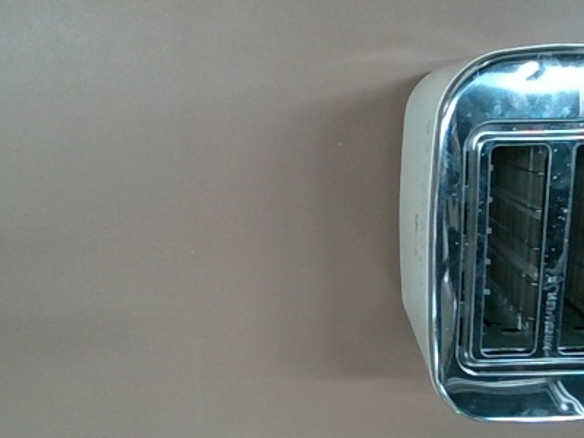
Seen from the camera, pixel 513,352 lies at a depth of 368 millimeters.
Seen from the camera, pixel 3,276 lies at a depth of 566 millimeters.
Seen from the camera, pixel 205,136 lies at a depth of 528 millimeters.
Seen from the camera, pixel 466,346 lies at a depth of 370 millimeters.
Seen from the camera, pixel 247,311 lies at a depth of 560 millimeters.
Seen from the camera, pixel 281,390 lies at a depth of 576 millimeters.
